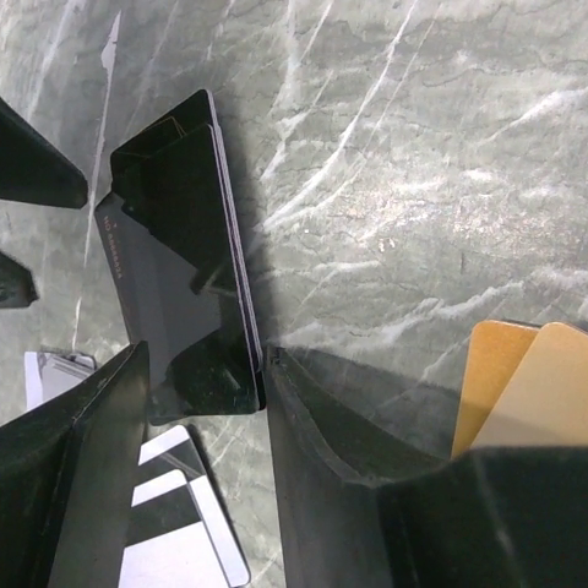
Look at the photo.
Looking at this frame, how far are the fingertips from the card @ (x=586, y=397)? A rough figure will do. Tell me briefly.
9 cm in a straight line.
